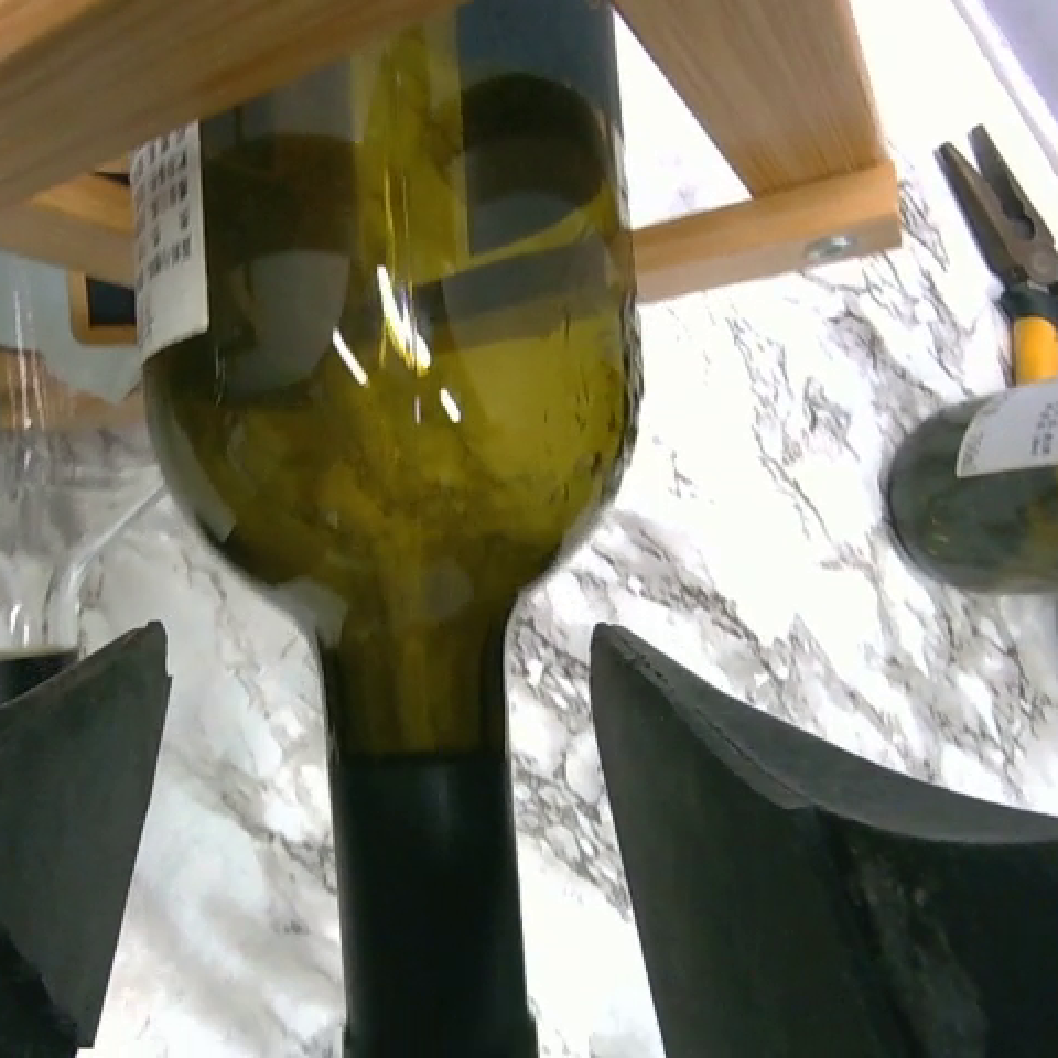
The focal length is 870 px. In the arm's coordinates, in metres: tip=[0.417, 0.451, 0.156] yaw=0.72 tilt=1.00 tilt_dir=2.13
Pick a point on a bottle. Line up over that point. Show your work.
Bottle: pixel (999, 486)
Where the gripper would land: (376, 648)
Gap right in the picture ≈ 0.219 m
Gap up in the picture ≈ 0.046 m
Picture right, in the arm's axes = (cos(yaw), sin(yaw)) = (cos(0.72), sin(0.72)) = (0.752, 0.659)
Picture up, in the arm's axes = (-sin(yaw), cos(yaw)) = (-0.659, 0.752)
Move = gap right × picture right + gap up × picture up = 0.219 × (0.752, 0.659) + 0.046 × (-0.659, 0.752) = (0.134, 0.179) m
Target = tip + move = (0.417, 0.451) + (0.134, 0.179) = (0.551, 0.630) m
Length of the move = √(0.134² + 0.179²) = 0.224 m
Lined up before moving (within 0.02 m)? 0.224 ≥ 0.02, so no
